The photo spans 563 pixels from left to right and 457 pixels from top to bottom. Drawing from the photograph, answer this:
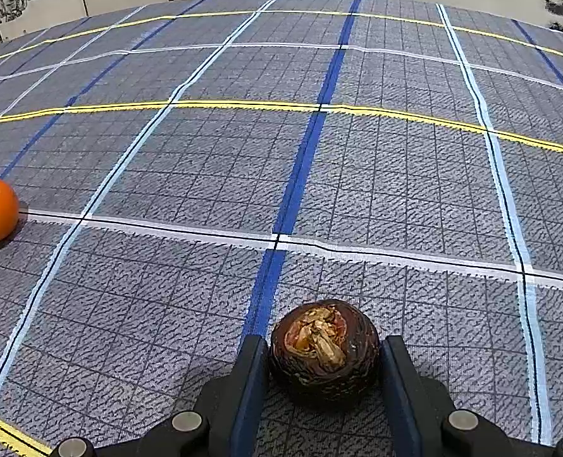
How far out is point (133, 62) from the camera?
1.054ft

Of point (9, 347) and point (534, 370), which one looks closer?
point (534, 370)

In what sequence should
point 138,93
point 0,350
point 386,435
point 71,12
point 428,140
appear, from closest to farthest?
point 386,435 < point 0,350 < point 428,140 < point 138,93 < point 71,12

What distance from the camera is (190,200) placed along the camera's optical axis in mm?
183

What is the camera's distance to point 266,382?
111mm

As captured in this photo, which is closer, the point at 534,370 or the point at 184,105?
the point at 534,370

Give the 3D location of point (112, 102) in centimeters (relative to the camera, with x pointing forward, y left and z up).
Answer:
(26.7, 13.1, 9.6)

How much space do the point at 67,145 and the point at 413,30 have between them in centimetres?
32.3

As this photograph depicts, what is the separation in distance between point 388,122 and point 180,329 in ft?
0.53

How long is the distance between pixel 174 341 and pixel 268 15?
1.197 ft

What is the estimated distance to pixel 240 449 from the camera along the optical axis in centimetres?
7.4

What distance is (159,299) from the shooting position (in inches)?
5.75

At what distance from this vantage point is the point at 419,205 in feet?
0.55

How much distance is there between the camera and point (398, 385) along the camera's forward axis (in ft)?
0.29

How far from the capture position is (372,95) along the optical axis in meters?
0.24

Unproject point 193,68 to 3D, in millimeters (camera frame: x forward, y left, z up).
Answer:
(290, 73, 129)

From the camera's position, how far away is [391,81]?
25.3 cm

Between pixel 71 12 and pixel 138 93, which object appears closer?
pixel 138 93

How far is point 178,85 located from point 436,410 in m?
0.27

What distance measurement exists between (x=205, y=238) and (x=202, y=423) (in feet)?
0.33

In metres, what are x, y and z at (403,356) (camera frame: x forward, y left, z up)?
(0.099, -0.033, -0.035)

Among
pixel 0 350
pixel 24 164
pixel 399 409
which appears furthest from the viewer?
pixel 24 164

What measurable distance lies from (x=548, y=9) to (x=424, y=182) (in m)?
0.68
